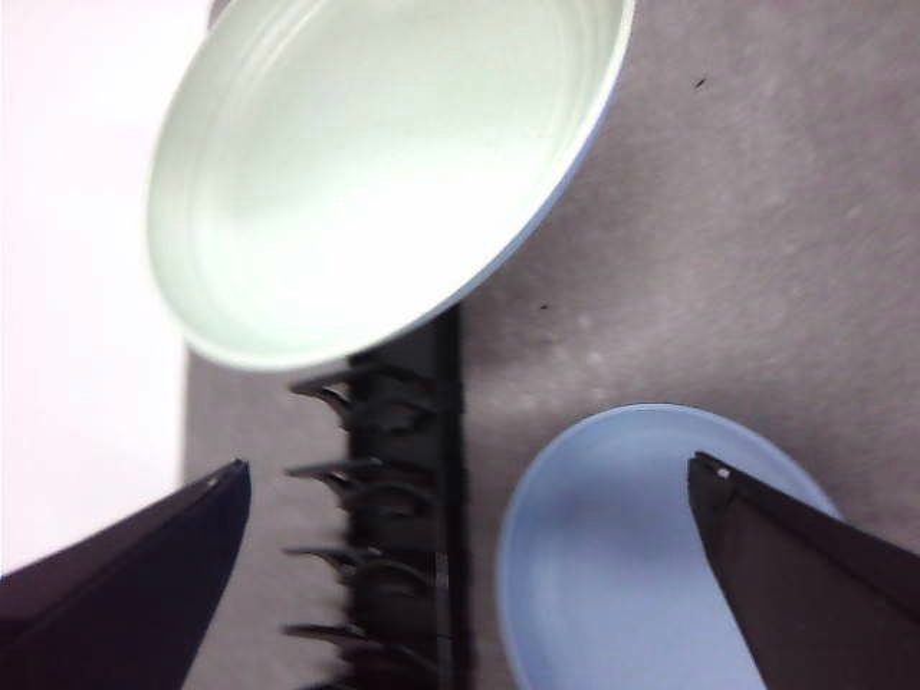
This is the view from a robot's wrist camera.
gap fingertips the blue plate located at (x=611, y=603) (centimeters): 27.8
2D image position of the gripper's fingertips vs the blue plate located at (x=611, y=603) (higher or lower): higher
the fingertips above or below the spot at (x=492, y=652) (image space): above
